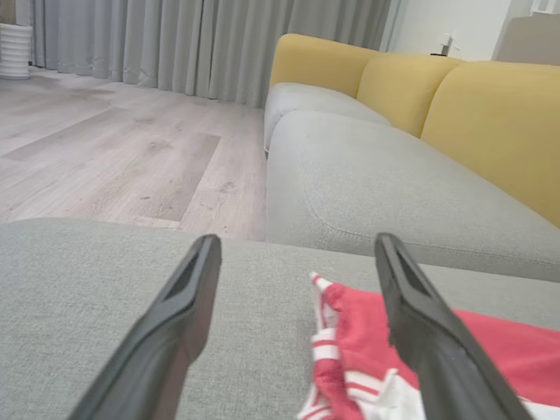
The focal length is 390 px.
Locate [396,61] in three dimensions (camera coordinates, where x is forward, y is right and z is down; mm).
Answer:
(2060, 625, -800)

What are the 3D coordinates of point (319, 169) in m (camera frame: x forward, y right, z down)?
(0.804, 0.083, -0.085)

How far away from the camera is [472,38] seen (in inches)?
74.19

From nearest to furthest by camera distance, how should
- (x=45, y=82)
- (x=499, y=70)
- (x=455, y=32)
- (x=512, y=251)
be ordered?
(x=512, y=251)
(x=499, y=70)
(x=455, y=32)
(x=45, y=82)

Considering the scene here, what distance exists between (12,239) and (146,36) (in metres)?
3.46

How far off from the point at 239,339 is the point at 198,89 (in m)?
3.54

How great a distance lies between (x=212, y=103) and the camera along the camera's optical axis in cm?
330.6

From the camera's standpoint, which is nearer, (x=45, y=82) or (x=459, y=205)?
(x=459, y=205)

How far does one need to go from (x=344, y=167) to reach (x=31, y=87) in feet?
8.57

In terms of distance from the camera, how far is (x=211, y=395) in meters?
0.22

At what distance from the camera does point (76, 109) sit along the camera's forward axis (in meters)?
2.28

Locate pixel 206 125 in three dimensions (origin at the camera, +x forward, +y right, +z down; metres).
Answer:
(2.537, -0.475, -0.547)

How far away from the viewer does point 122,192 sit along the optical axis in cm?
135.6

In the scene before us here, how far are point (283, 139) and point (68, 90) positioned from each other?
2218mm

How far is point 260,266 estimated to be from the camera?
0.36 metres

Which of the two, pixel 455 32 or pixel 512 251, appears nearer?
pixel 512 251

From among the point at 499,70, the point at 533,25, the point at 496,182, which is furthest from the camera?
the point at 533,25

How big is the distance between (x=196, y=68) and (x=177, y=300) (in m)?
3.68

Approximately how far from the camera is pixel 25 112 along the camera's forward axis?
2.05 metres

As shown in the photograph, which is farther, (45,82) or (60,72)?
(60,72)

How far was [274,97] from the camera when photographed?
2.21m

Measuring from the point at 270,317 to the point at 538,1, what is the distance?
1.93m

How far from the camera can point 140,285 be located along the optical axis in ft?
1.00
